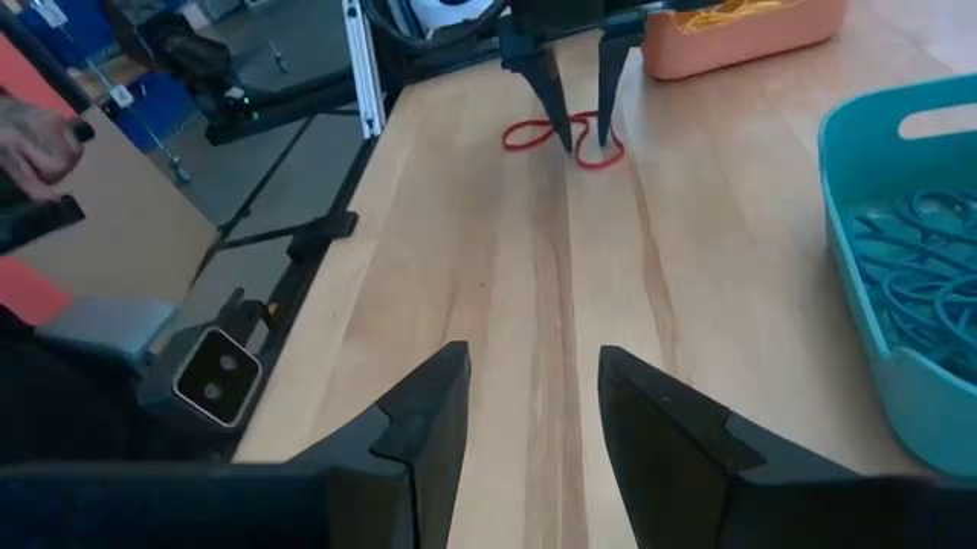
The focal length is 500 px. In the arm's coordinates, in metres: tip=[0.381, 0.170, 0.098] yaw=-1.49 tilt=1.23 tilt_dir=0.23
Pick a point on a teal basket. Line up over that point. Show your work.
Teal basket: at (880, 166)
Where the gripper would land: (633, 537)
Gap right in the picture ~ 0.140 m
Gap up in the picture ~ 0.124 m
Picture right, in the arm's axes = (cos(yaw), sin(yaw)) = (cos(-1.49), sin(-1.49)) = (0.081, -0.997)
Picture up, in the arm's axes = (-sin(yaw), cos(yaw)) = (0.997, 0.081)
Move = gap right * picture right + gap up * picture up = 0.140 * (0.081, -0.997) + 0.124 * (0.997, 0.081) = (0.135, -0.130) m
Target = tip + move = (0.381, 0.170) + (0.135, -0.130) = (0.516, 0.040) m
Distance to move = sqrt(0.135**2 + (-0.130)**2) = 0.187 m
Lined up already (within 0.02 m)? 0.187 >= 0.02, so no
